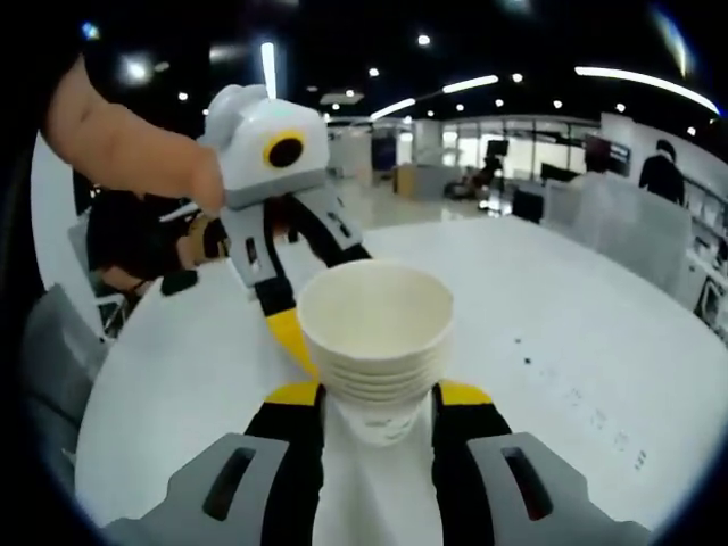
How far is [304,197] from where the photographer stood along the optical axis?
16.8 cm

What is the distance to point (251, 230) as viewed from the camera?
14.7cm

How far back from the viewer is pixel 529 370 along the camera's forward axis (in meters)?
0.208

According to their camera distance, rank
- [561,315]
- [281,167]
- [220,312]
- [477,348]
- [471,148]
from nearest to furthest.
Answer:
[281,167] < [477,348] < [561,315] < [220,312] < [471,148]

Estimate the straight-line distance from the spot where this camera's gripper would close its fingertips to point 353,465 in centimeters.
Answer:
9.1

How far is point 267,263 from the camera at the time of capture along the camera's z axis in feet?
0.477

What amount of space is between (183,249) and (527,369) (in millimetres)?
1189

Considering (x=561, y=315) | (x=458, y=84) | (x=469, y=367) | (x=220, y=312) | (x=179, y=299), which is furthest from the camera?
(x=458, y=84)

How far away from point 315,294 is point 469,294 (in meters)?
0.297

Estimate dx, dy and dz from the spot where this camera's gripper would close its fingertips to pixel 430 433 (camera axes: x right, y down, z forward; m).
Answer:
(0.033, 0.071, 0.035)

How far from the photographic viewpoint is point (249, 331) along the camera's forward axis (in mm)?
280

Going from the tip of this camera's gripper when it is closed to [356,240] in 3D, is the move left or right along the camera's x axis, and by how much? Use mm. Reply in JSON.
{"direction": "left", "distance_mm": 25}

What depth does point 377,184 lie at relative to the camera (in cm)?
597.4

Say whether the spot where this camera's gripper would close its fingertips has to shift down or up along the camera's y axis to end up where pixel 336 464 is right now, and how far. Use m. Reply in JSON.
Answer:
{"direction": "down", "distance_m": 0.086}

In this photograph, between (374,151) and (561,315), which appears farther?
(374,151)

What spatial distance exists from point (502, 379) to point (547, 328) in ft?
0.415

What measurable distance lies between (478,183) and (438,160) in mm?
1141

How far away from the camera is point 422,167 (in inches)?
186.88

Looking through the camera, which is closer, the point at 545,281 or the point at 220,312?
the point at 220,312

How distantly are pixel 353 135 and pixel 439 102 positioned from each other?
7.868 feet

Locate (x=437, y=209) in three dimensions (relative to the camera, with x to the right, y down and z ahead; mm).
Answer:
(1173, -1291, 4394)

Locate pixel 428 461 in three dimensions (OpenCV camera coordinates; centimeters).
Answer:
(3.9, 13.9, 14.0)

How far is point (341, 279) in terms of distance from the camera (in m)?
0.115

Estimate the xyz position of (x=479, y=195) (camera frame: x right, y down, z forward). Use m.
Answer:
(2.385, -1.899, 4.986)

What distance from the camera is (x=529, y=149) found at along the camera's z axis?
13.579ft

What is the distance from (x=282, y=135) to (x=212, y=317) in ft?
1.011

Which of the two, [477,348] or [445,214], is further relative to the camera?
[445,214]
